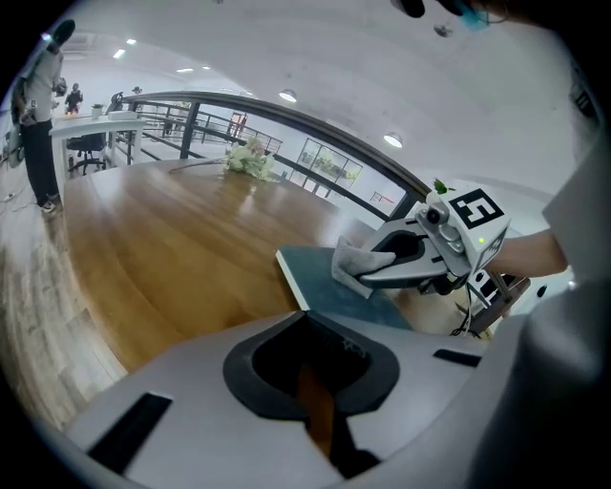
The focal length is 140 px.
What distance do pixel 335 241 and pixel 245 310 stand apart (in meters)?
0.221

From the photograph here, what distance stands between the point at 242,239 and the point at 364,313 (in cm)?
16.9

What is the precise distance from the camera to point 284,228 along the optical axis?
0.789 feet

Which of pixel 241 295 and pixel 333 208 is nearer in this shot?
pixel 241 295

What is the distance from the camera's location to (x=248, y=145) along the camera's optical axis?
1.245 feet

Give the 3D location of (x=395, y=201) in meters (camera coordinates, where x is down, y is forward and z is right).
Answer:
(-0.203, 0.638, 0.448)

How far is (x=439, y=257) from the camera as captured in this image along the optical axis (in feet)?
0.425

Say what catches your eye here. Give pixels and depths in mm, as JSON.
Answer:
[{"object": "railing", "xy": [286, 113], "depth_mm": 523}, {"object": "notebook", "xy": [320, 282], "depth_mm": 151}, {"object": "cloth", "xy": [353, 270], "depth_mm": 152}]

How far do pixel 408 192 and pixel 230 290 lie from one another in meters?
0.749

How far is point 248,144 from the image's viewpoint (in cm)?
37.9

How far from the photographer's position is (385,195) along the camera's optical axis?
64.5 cm

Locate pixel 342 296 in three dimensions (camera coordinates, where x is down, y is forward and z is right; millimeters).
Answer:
(59, 149, 40)

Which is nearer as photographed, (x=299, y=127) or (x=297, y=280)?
(x=297, y=280)

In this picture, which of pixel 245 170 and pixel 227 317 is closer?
pixel 227 317

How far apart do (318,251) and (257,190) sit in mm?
229

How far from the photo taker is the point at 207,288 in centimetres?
10.6

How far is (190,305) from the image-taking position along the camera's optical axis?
3.50 inches

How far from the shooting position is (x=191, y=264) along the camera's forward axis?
0.376ft
